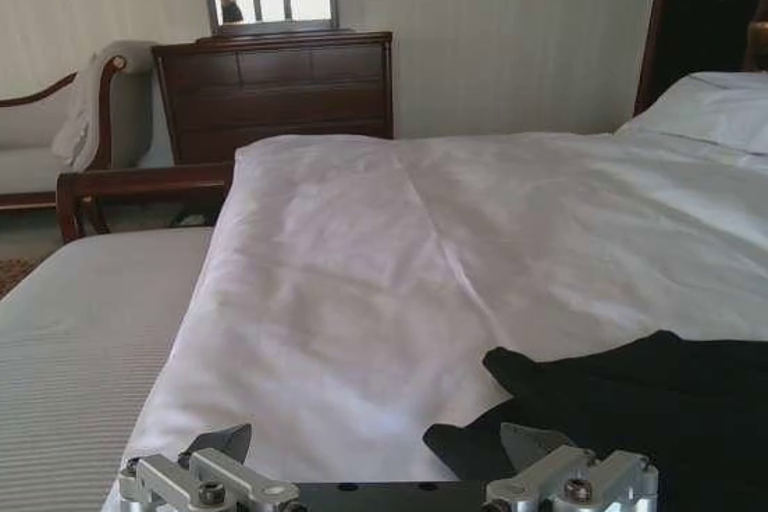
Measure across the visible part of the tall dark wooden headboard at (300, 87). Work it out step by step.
Actual size ≈ 113.5 cm
Edges: (164, 108), (390, 74)
Apparent size = √((390 − 164)² + (108 − 74)²) = 229 px
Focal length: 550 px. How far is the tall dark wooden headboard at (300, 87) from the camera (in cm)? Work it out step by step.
Depth = focal length × actual size / apparent size = 550 × 113.5 / 229 = 272.6 cm
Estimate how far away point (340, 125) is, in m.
2.82
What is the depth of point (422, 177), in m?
1.01
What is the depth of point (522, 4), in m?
3.07
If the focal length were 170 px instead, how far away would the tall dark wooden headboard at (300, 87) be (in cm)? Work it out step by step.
Depth = focal length × actual size / apparent size = 170 × 113.5 / 229 = 84.3 cm
